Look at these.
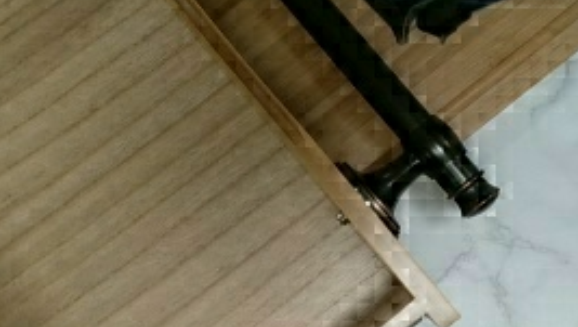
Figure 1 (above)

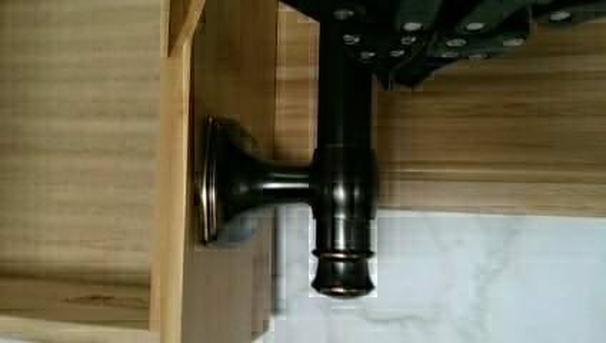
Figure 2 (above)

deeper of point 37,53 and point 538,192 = point 37,53
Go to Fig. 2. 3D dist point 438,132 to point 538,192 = 0.055 m
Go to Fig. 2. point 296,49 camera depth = 0.241 m
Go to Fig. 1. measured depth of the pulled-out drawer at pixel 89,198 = 0.436 m
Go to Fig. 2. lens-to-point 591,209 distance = 0.206 m
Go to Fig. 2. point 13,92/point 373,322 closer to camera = point 373,322
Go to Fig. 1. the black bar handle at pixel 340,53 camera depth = 0.374 m
